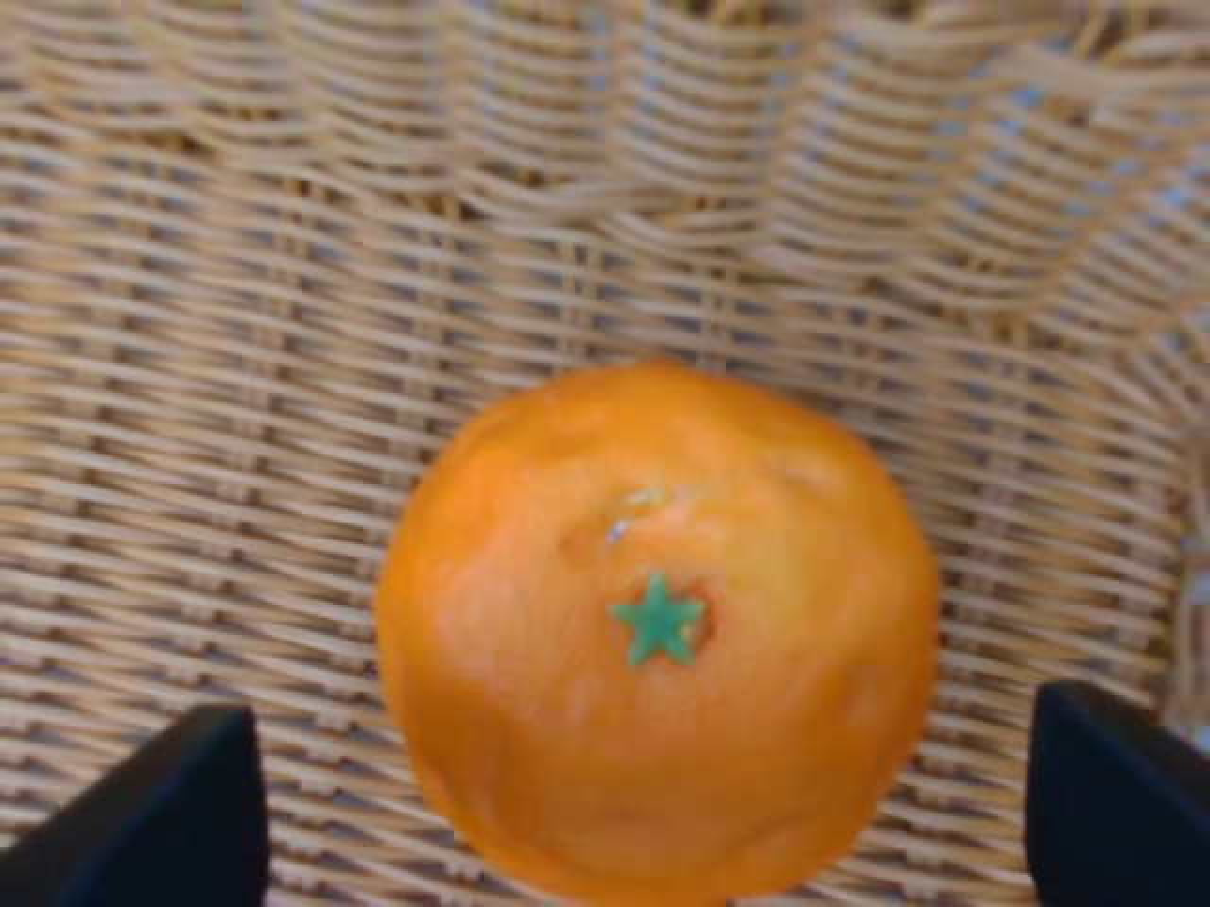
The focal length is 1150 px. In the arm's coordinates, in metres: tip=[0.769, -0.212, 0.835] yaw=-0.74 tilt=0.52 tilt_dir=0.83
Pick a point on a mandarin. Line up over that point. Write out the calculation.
Mandarin: at (662, 633)
Where the gripper would land: (626, 730)
Gap right in the image ≈ 0.005 m
Gap up in the image ≈ 0.011 m
Image right, in the arm's axes = (cos(yaw), sin(yaw)) = (cos(-0.74), sin(-0.74)) = (0.738, -0.674)
Image up, in the arm's axes = (-sin(yaw), cos(yaw)) = (0.674, 0.738)
Move = gap right · image right + gap up · image up = 0.005 · (0.738, -0.674) + 0.011 · (0.674, 0.738) = (0.011, 0.005) m
Target = tip + move = (0.769, -0.212) + (0.011, 0.005) = (0.780, -0.207) m
Length of the move = √(0.011² + 0.005²) = 0.012 m
Already lined up (within 0.02 m)? 0.012 < 0.02, so yes
